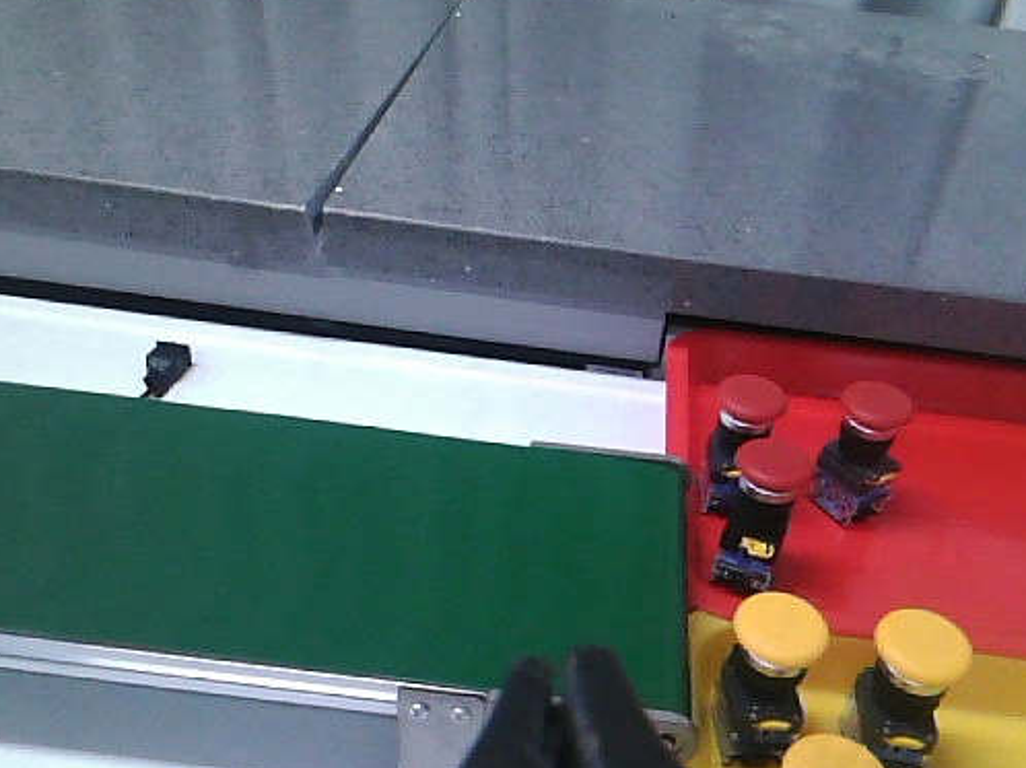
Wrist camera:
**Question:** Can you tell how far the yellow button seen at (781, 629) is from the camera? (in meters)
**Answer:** Looks like 0.41 m.

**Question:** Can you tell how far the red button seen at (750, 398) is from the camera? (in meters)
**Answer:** Looks like 0.53 m.

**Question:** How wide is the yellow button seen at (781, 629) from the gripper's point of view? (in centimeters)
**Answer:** About 4 cm.

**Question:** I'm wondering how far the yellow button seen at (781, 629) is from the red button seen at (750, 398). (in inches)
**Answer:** Just about 6 in.

